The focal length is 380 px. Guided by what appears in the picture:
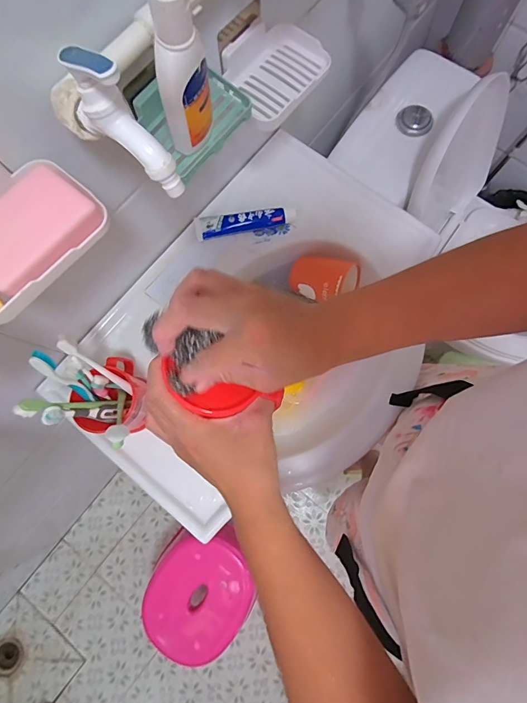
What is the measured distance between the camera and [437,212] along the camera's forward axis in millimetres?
1018

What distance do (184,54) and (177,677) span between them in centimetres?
157.4

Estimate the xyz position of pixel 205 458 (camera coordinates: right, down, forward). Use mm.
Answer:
(-44, 82, 295)

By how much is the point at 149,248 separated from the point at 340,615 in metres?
0.52

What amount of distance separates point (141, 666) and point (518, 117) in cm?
200.0

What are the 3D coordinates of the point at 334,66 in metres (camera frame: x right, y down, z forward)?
(0.149, -0.597, 0.763)

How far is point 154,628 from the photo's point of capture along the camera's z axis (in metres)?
0.98

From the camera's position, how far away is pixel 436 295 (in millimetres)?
262

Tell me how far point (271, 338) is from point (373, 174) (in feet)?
2.01

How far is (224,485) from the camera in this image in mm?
300

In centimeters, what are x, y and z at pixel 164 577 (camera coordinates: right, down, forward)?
(-26.0, 59.2, 102.2)

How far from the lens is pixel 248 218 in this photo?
622mm

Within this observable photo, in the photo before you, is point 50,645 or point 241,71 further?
point 50,645

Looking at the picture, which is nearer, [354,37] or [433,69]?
[354,37]

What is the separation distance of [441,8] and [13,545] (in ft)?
6.57

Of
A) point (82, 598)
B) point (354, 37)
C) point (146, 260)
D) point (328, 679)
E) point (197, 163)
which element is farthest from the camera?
point (82, 598)

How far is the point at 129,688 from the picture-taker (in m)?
1.22

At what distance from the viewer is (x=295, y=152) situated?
0.66m

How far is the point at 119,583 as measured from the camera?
1.26 metres

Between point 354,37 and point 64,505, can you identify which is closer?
point 354,37

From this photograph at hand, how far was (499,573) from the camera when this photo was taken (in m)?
0.21

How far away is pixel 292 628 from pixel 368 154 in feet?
2.48

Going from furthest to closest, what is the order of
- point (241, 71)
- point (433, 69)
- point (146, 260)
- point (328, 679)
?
point (433, 69), point (146, 260), point (241, 71), point (328, 679)
